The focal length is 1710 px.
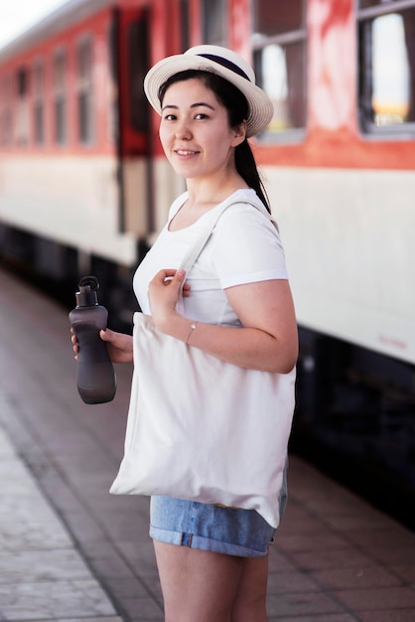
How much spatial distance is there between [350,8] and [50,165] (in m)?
11.7

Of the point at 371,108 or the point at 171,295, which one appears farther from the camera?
the point at 371,108

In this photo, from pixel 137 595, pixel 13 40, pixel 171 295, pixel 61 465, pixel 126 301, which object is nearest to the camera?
pixel 171 295

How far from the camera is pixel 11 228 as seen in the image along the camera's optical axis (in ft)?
93.7

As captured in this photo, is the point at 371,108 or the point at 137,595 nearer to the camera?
the point at 137,595

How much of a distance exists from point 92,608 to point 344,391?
3990 mm

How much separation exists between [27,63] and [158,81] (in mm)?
17953

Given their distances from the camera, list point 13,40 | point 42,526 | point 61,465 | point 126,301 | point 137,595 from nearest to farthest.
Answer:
point 137,595
point 42,526
point 61,465
point 126,301
point 13,40

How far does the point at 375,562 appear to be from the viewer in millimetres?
6652

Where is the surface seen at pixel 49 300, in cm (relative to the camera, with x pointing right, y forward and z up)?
(-189, 2043, 12)

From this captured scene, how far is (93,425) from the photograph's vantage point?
10436mm

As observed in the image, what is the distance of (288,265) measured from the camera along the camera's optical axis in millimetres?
9013

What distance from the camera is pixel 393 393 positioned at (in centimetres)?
916

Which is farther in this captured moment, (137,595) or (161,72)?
(137,595)

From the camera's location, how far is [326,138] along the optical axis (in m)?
8.37

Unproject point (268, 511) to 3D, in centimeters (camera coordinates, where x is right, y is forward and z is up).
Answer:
(13, 351, -41)

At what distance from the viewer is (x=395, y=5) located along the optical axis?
7.28 metres

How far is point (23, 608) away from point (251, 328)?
103 inches

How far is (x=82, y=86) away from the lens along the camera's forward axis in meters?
16.5

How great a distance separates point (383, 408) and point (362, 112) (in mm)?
1950

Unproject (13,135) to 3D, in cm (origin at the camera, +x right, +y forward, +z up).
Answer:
(-270, 2383, 244)

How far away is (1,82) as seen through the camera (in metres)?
25.6

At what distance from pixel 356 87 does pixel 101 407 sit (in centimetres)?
397
